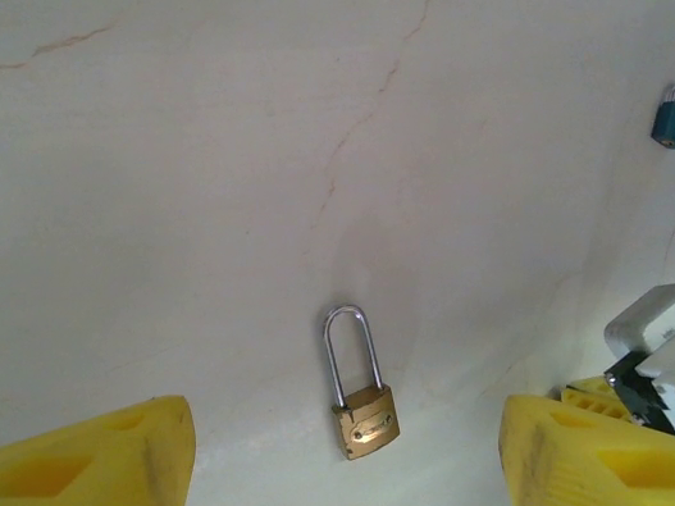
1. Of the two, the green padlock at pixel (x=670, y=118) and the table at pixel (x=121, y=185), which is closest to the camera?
Looks like the table.
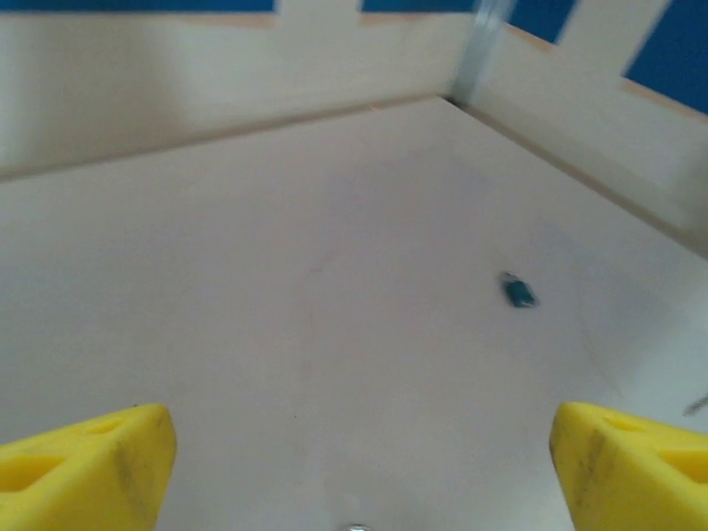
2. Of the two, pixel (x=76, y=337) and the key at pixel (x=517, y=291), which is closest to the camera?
Looks like pixel (x=76, y=337).
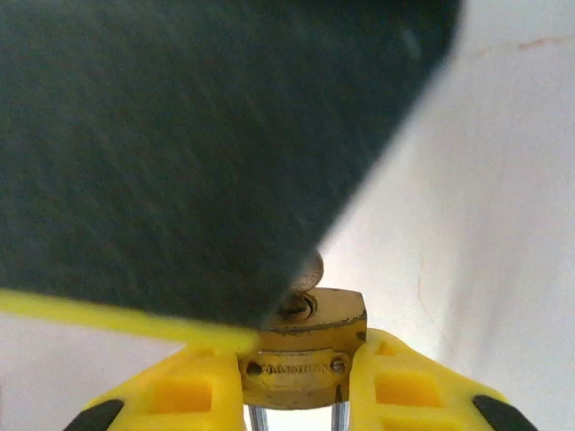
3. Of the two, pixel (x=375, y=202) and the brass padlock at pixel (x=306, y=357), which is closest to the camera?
Looks like the brass padlock at pixel (x=306, y=357).
